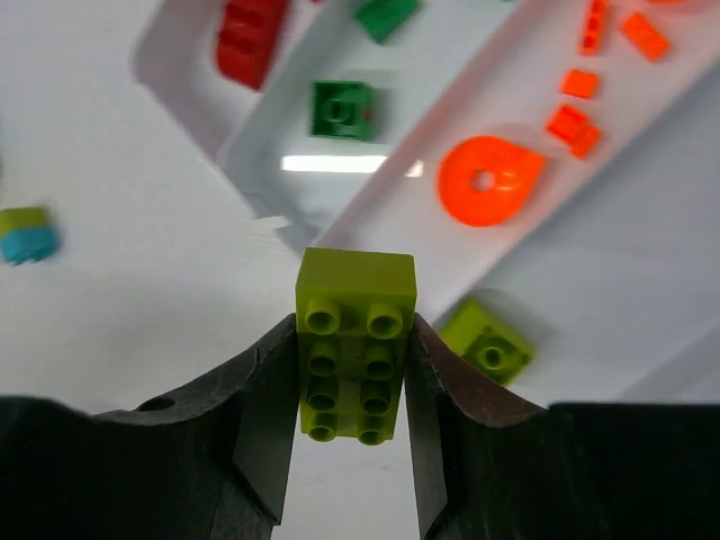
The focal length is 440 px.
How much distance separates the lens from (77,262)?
38.9 cm

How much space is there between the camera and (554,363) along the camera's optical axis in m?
0.25

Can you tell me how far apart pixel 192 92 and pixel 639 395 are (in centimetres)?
34.0

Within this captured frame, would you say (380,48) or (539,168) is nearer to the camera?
(539,168)

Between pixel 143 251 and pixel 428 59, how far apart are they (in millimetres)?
264

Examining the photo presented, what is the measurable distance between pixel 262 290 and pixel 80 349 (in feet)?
0.72

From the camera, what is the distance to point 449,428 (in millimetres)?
62

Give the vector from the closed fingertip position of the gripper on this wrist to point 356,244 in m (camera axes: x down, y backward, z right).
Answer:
(-0.033, -0.134, -0.003)

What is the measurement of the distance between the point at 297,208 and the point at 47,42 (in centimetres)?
26.4

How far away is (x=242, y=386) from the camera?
0.277 ft

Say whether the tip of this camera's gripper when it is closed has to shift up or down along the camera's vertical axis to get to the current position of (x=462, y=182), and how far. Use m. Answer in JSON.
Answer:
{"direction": "up", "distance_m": 0.065}

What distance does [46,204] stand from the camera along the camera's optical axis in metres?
0.39

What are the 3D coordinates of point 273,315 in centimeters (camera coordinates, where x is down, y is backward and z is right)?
(3.5, -32.1, -6.9)

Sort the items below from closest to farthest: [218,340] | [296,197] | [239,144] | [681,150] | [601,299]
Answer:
[681,150] < [601,299] < [239,144] < [296,197] < [218,340]

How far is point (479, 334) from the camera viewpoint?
0.796 feet

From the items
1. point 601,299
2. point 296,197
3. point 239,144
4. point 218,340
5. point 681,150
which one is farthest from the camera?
point 218,340

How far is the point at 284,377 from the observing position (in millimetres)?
110

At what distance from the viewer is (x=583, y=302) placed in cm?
24.1

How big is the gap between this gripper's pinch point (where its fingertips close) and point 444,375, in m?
0.06

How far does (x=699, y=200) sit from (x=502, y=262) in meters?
0.10

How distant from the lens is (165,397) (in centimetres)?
7.9

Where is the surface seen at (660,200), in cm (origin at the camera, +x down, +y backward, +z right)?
(-3.4, -22.1, 14.7)

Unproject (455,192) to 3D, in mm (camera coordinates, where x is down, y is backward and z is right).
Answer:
(-41, -241, 47)

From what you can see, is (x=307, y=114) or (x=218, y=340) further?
(x=218, y=340)

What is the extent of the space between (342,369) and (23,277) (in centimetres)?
43.5

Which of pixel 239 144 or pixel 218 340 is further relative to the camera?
pixel 218 340

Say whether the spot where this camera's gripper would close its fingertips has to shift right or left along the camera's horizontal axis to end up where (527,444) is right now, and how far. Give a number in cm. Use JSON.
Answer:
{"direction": "right", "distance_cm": 1.9}
